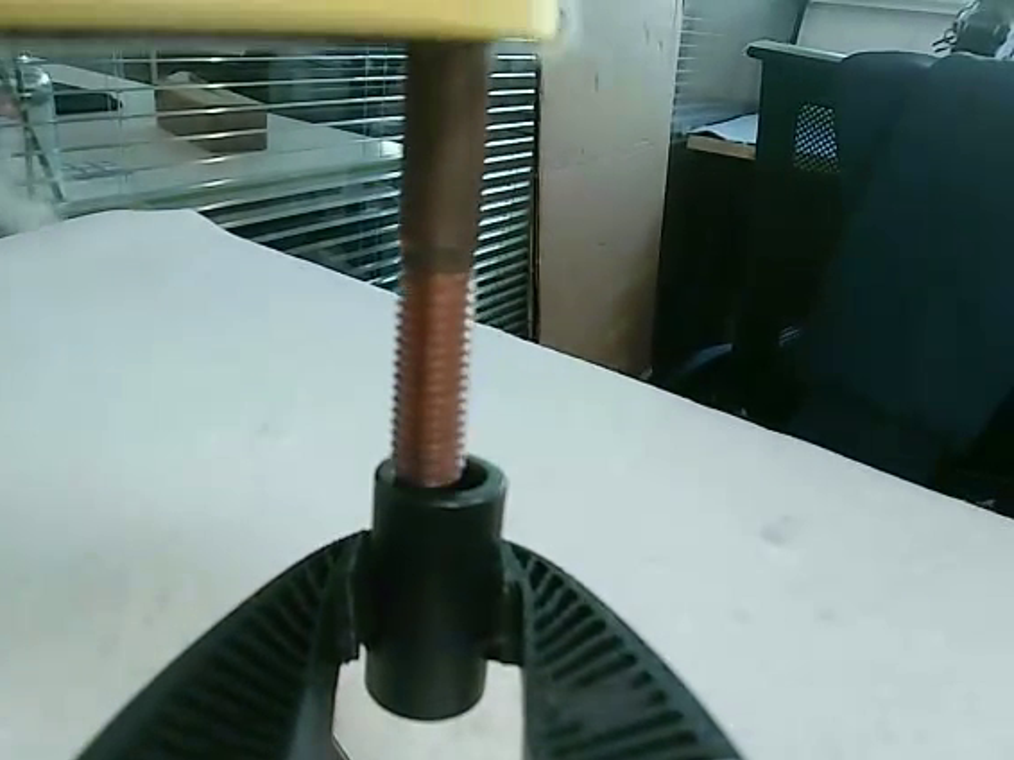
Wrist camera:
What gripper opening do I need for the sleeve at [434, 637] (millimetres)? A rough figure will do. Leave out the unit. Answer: 23
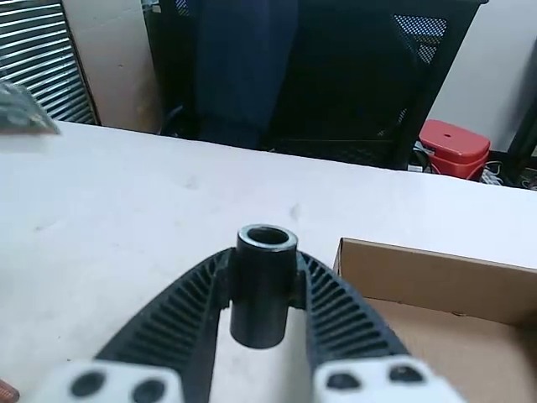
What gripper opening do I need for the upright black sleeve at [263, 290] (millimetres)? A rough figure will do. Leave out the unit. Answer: 22
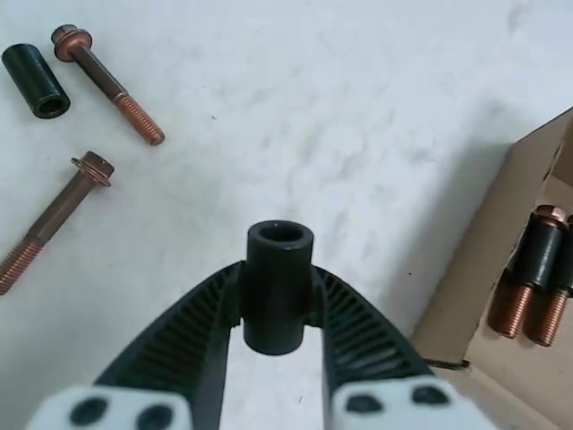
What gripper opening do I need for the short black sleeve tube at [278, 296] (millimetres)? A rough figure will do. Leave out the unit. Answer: 22
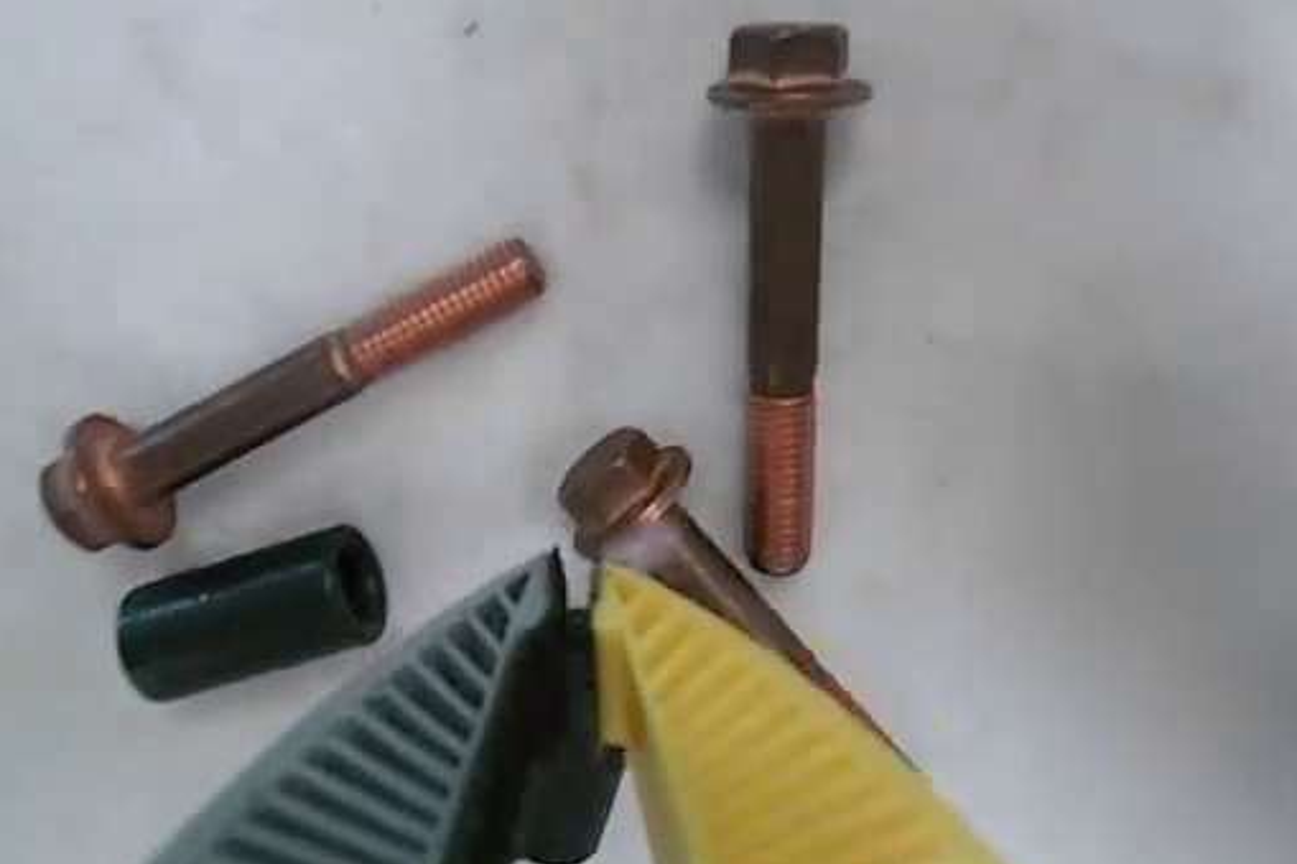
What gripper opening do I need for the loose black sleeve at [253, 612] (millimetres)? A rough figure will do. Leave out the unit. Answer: 18
